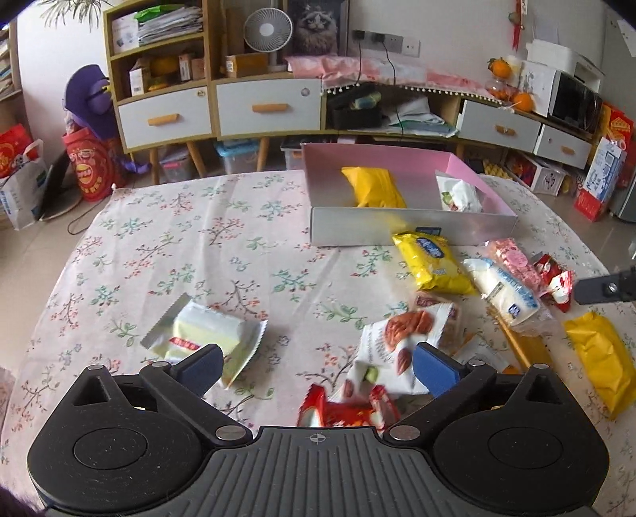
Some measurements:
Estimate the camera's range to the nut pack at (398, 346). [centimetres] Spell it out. Seventeen centimetres.
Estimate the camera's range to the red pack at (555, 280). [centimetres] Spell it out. Twenty-four centimetres.
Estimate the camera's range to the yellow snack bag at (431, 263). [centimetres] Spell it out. Twenty-five centimetres.
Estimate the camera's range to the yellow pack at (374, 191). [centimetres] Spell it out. Thirty-one centimetres.
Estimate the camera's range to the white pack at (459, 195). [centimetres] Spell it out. Thirty-two centimetres.
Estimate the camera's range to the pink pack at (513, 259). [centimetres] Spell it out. Twenty-six centimetres.
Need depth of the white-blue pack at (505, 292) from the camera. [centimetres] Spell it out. Twenty-three centimetres.
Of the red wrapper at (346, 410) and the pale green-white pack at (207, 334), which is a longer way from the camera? The pale green-white pack.
